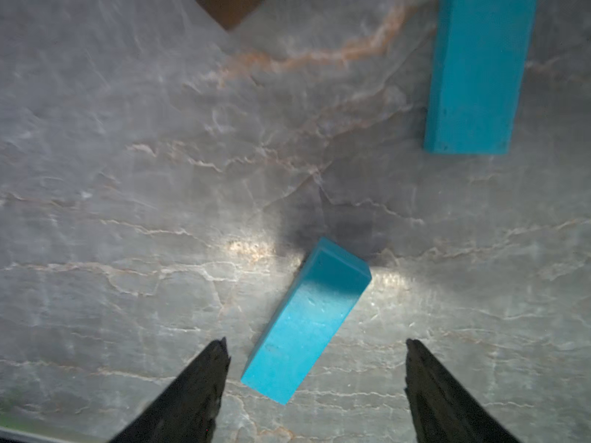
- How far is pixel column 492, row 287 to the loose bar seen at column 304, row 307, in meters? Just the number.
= 0.100
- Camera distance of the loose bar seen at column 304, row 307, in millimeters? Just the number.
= 121
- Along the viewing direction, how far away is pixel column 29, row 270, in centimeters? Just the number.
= 15.6
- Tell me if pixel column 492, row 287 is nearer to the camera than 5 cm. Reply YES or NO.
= NO
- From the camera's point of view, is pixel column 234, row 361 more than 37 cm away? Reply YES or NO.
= NO
